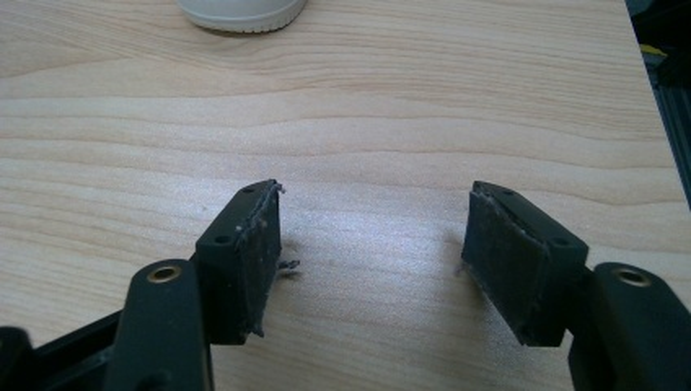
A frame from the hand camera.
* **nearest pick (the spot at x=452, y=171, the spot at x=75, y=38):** The spot at x=452, y=171.
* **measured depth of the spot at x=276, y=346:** 9.4 centimetres.
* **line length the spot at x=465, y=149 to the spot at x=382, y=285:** 5.8 centimetres.
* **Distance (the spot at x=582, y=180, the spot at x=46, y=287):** 17.1 centimetres.
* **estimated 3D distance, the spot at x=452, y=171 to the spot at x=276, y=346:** 7.8 centimetres.
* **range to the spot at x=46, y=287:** 10.1 centimetres.
